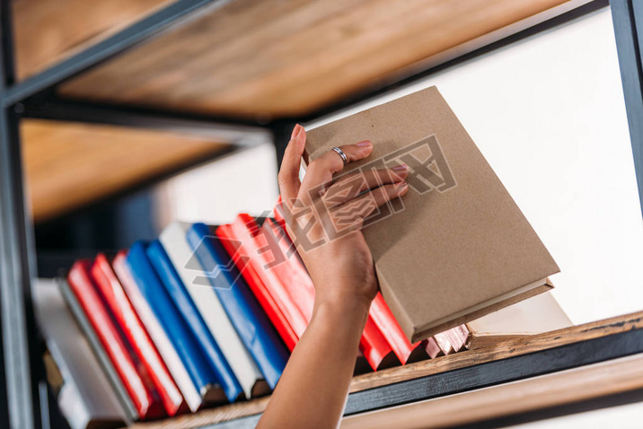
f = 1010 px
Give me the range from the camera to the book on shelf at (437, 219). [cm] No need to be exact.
Roughly 93cm.
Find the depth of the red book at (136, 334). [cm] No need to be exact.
Roughly 120cm.
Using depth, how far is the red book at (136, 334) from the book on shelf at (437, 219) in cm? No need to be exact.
Roughly 45cm.
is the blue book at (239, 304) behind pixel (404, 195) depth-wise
Yes.
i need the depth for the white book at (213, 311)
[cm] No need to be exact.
Roughly 113cm.
